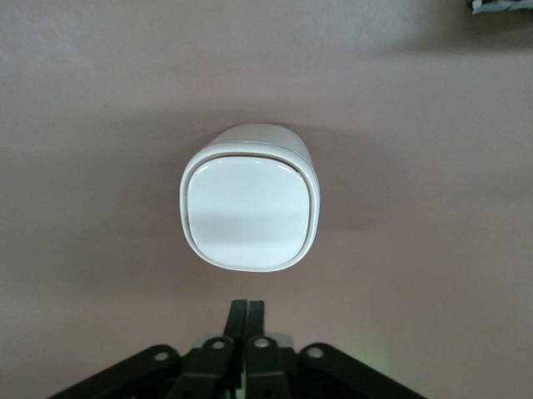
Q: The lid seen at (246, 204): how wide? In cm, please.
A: 11.6
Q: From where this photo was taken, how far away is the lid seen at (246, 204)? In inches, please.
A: 11.7
